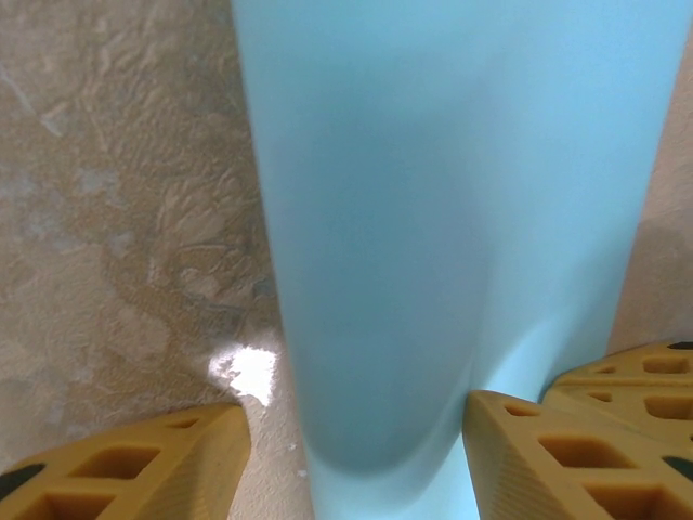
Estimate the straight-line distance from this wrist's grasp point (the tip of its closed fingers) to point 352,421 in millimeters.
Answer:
5

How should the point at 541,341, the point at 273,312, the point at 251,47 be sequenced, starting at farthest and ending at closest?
the point at 541,341 → the point at 273,312 → the point at 251,47

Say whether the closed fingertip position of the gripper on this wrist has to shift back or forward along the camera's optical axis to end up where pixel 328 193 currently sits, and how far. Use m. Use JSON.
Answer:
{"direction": "back", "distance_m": 0.021}

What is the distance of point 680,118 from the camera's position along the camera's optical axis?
0.291ft

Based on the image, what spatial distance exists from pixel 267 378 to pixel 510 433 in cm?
4.7

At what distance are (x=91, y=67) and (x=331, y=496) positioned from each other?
0.11m

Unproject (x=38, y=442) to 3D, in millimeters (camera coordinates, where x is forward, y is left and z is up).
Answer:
(78, 57, -35)

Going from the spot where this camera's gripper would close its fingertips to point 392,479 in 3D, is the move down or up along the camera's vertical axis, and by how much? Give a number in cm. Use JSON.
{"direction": "down", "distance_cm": 2.4}

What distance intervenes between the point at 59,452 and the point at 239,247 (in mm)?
44

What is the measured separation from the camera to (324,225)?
7.5 centimetres

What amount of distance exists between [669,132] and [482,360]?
6.4 centimetres

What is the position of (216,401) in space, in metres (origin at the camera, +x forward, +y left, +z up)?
(0.086, 0.026, -0.029)

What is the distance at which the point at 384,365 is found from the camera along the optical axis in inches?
3.60

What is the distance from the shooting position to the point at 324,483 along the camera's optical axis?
105 millimetres

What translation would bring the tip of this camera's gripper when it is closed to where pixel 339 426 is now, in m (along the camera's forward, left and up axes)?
(0.003, 0.001, -0.005)

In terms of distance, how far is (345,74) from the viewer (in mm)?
65

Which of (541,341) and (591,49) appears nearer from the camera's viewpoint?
(591,49)

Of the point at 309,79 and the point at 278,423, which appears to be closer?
the point at 309,79

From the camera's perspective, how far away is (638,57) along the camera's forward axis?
0.08m

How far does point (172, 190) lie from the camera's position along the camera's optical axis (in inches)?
2.58

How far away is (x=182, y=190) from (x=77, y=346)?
0.110 ft

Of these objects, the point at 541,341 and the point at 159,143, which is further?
the point at 541,341

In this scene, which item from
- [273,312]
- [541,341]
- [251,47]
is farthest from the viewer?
[541,341]

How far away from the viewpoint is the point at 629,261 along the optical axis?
10.4 centimetres

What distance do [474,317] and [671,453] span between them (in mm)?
40

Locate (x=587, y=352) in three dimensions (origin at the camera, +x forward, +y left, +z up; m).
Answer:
(0.114, -0.067, -0.026)

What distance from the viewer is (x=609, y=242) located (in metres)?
0.10
